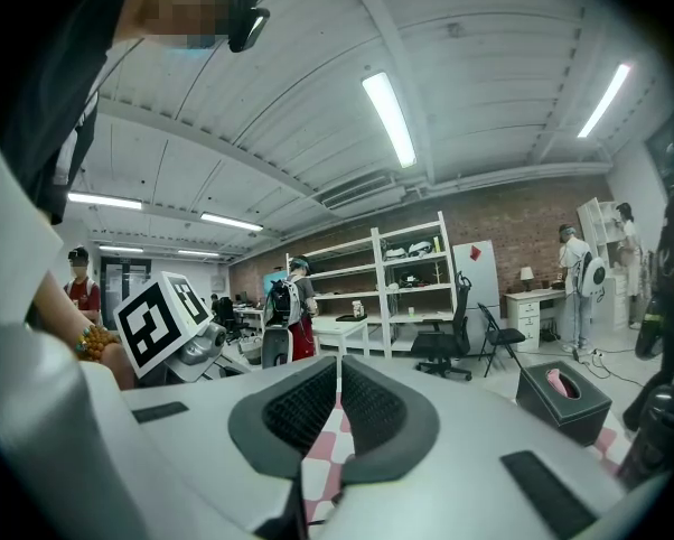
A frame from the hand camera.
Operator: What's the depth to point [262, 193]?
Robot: I'd say 2.75 meters.
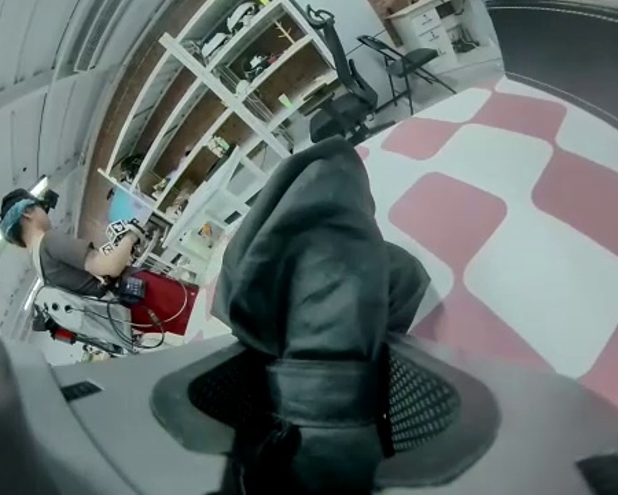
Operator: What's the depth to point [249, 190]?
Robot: I'd say 2.74 meters.
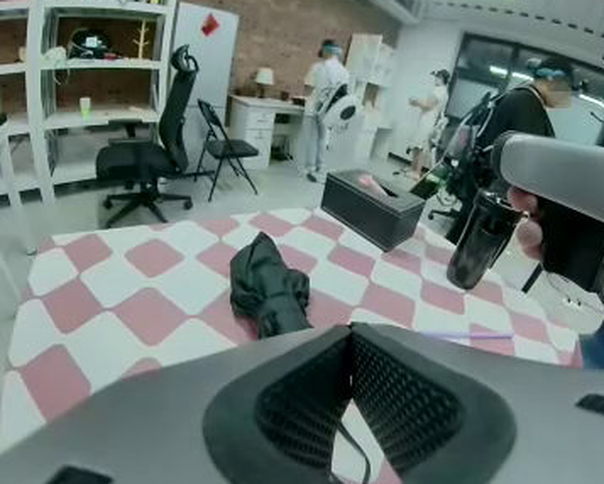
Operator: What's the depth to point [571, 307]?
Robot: I'd say 1.51 meters.
